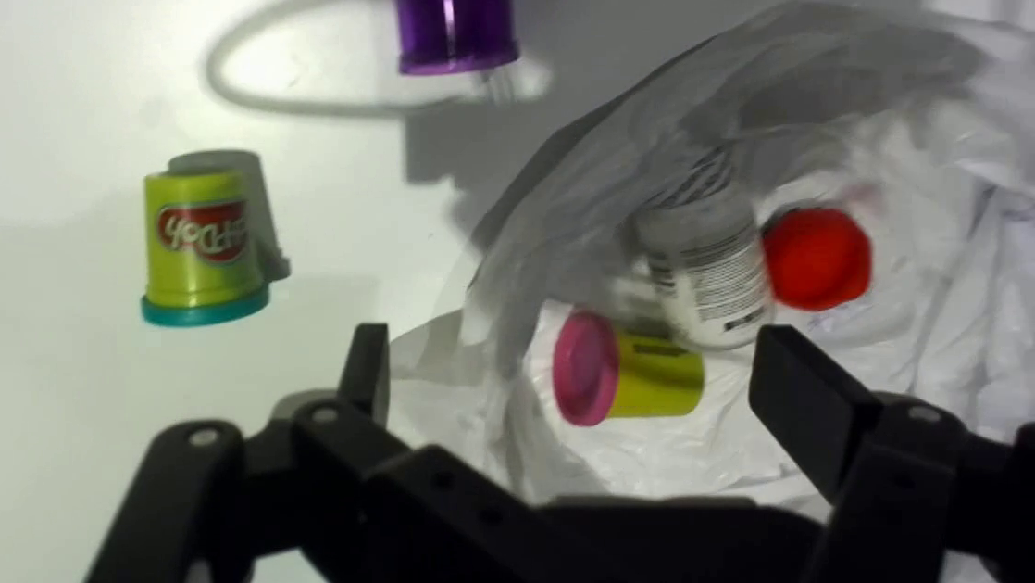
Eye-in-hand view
Prompt: Which is physically smaller: the white bottle, or the pink lid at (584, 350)?
[a] the white bottle
[b] the pink lid
Response: [b]

Prompt: In the image, is the white bottle up or down from the pink lid?
[a] up
[b] down
Response: [a]

Prompt: Would moving the white bottle left or right bring it to the horizontal centre of the image?
[a] left
[b] right
Response: [a]

